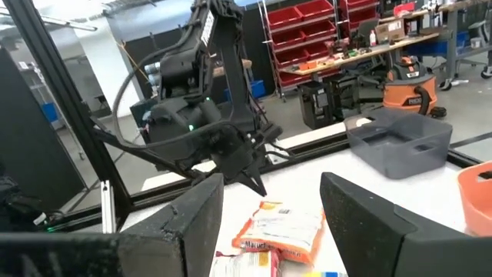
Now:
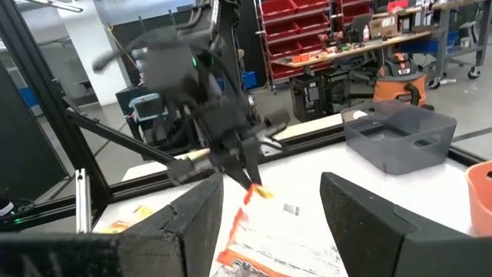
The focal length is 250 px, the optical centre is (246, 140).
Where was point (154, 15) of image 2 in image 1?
[165, 29]
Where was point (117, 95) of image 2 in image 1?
[131, 108]
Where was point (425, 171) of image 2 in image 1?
[426, 175]
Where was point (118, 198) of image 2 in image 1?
[139, 207]
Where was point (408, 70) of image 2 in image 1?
[417, 73]
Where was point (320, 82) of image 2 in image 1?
[329, 88]
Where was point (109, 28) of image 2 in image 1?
[122, 45]
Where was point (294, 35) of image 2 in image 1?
[300, 42]
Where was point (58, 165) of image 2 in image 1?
[76, 176]
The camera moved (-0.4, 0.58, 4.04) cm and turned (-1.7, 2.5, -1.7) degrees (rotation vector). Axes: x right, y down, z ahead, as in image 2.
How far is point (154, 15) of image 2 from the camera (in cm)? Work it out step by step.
In image 1: (165, 29)
Lens distortion: small
Without the rotation = (165, 29) rotated by (1.7, -2.5, 1.7) degrees = (155, 16)
Shift in x = 155 − 154 = 1 px, too small to triangulate
Depth ≈ 407.1 cm
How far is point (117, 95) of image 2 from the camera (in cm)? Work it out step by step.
In image 1: (131, 108)
Lens distortion: small
Without the rotation = (131, 108) rotated by (1.7, -2.5, 1.7) degrees = (118, 96)
Shift in x = 118 − 117 = 1 px, too small to triangulate
Depth ≈ 246.7 cm
